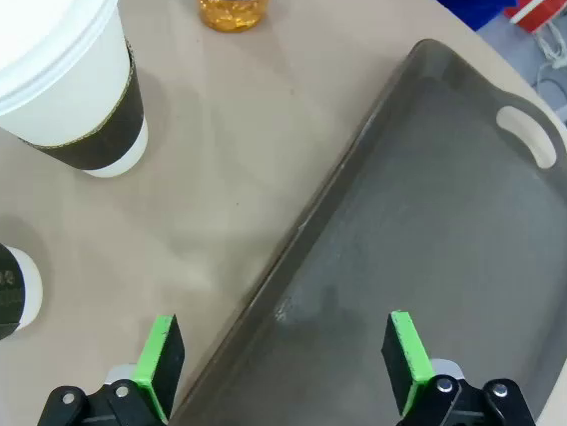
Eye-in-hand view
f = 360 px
Tell me the distance from the viewpoint to the spot at pixel (291, 19). In cm, please. Digits only.
28.2
Tell me the distance from the viewpoint to the spot at pixel (548, 306). In cm, please. Digits only.
28.0
Tell me the distance from the viewpoint to the spot at pixel (43, 279). In cm, please. Digits only.
22.1
Tell me the distance from the viewpoint to the spot at pixel (399, 380). In cm, please. Digits only.
10.7
Tell me the distance from the viewpoint to the spot at pixel (357, 216). In cm, please. Digits only.
26.0
Tell me the distance from the viewpoint to the spot at pixel (261, 90). In cm, please. Digits only.
26.7
Find the depth of the spot at pixel (252, 153). In cm, please. Digits only.
25.8
